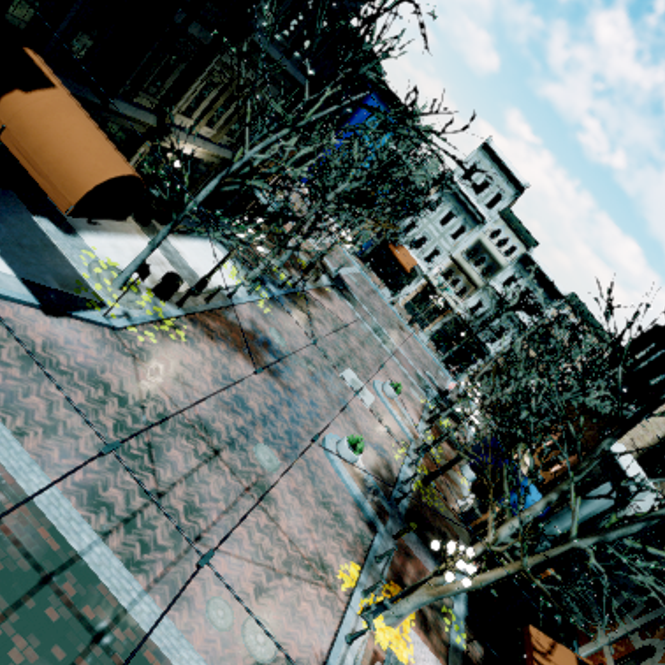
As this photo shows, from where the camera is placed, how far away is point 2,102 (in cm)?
1120

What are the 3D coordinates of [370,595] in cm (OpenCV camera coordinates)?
(109, 771, 1562)

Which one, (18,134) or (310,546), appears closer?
(18,134)

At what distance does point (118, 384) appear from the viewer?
1391cm

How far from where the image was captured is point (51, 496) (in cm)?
1011

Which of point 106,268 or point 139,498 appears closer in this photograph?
point 139,498

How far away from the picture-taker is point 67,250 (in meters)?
16.1

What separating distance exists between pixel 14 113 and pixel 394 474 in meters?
18.5

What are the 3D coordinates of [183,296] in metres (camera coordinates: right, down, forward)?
(-4.93, -1.09, 18.79)

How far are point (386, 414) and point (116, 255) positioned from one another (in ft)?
51.1

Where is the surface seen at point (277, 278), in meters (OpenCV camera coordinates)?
(-2.87, -2.57, 29.28)

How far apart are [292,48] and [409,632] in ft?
62.5

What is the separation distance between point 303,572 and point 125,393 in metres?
6.54

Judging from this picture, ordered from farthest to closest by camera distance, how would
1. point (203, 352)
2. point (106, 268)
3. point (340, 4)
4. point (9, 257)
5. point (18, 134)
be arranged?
point (340, 4) → point (203, 352) → point (106, 268) → point (9, 257) → point (18, 134)

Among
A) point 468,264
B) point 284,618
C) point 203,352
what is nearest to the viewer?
point 284,618

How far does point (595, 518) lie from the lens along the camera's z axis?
19762 mm

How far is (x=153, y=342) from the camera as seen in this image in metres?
16.5

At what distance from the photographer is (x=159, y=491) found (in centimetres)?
1233

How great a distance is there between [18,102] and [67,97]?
98 centimetres

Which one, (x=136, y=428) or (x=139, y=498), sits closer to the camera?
(x=139, y=498)

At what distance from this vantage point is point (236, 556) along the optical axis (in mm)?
12738

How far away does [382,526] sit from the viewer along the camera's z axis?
758 inches

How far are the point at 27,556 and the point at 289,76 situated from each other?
1775 centimetres
